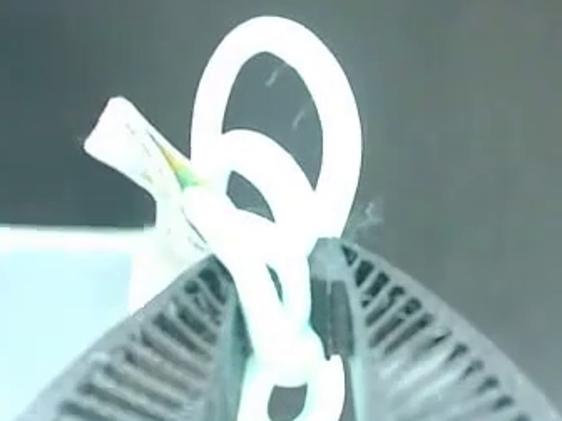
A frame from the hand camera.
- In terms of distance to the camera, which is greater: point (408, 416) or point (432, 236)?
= point (432, 236)
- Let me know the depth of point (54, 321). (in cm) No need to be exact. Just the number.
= 29
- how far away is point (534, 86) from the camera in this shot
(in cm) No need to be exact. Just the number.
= 30
